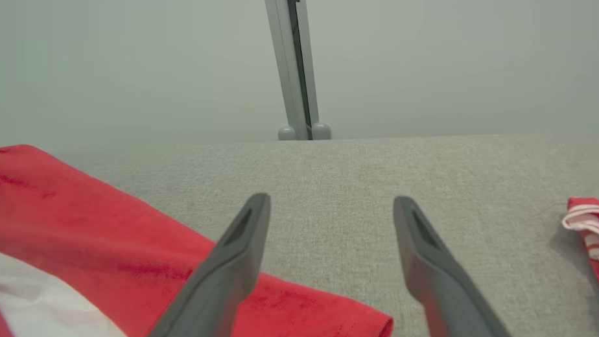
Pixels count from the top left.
From where the camera is, is the point at column 375, row 164 the more distant one compared to the point at column 524, row 87? Reply YES or NO.
=> NO
Which is nearer to us in this shot, the point at column 354, row 62 or the point at column 321, row 220?
=> The closer one is the point at column 321, row 220.
Which is farther out, the point at column 553, row 166 or the point at column 32, row 105?
=> The point at column 32, row 105 is the more distant one.
Judge whether the point at column 71, row 88 lies more than 100 cm away from the camera. Reply YES or NO.
=> NO
